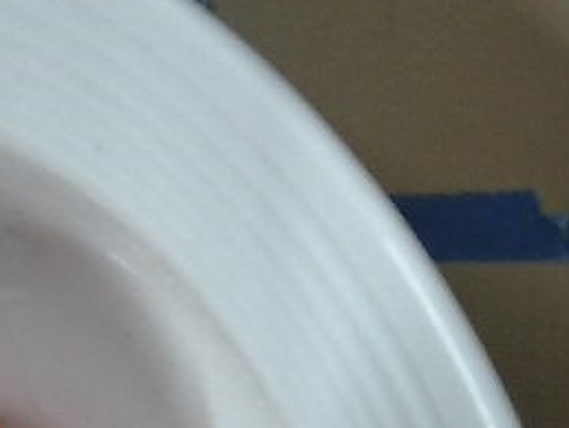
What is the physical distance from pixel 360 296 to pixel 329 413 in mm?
15

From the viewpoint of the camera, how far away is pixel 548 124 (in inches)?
5.32

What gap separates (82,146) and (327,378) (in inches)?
1.66

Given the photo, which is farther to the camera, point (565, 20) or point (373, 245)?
point (565, 20)

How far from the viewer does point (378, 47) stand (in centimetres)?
14.6

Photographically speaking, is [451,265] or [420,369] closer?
[420,369]

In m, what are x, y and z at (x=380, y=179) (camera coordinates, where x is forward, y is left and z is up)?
(0.148, -0.014, 0.005)

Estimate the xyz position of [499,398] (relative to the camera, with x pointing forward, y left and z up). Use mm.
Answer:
(102, -22, -19)

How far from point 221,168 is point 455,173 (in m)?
0.040

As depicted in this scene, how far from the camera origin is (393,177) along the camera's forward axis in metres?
0.147

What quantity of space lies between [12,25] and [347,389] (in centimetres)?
6.1

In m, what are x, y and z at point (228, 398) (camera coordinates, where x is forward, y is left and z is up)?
(0.150, 0.008, -0.027)

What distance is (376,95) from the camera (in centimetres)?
14.7

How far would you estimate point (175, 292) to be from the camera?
0.148m

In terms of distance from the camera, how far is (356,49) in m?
0.148

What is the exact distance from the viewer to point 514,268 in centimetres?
13.8

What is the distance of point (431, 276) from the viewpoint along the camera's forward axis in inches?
4.13

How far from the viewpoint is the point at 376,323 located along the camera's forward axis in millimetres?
107

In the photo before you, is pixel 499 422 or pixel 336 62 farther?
pixel 336 62

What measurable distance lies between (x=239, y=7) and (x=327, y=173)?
0.056 meters
